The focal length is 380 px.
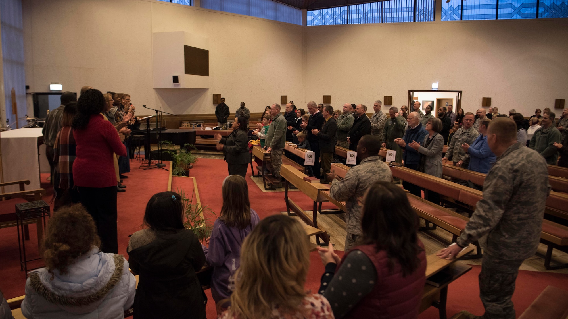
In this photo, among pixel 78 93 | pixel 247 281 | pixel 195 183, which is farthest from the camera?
pixel 78 93

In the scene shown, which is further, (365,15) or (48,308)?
(365,15)

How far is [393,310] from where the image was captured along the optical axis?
1592 millimetres

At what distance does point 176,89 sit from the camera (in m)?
14.7

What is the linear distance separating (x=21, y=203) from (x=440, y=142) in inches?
204

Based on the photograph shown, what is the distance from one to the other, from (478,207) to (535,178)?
0.38 m

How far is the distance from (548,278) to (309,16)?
53.6 ft

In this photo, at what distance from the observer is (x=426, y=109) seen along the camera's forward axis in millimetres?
10750

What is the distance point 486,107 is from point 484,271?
50.6 feet

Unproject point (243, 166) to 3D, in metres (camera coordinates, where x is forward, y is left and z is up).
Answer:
(6.27, 0.65, -0.12)

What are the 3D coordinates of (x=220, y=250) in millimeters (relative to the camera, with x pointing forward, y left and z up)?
(2498, 412, -591)

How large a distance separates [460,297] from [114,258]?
304 centimetres

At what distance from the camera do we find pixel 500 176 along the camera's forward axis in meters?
2.46

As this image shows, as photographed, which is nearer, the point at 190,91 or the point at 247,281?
the point at 247,281

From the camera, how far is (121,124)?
4.89m

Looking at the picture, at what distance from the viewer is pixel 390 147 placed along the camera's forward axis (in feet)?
30.6

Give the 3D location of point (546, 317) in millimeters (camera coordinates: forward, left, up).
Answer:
(2449, -1671, -1007)

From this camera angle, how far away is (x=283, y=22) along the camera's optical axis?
56.4ft

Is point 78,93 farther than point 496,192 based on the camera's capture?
Yes

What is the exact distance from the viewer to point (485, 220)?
2471 mm

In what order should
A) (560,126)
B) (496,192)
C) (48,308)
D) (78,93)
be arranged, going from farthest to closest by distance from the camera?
1. (78,93)
2. (560,126)
3. (496,192)
4. (48,308)

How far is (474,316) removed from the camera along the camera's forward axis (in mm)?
2865

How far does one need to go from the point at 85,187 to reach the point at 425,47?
627 inches
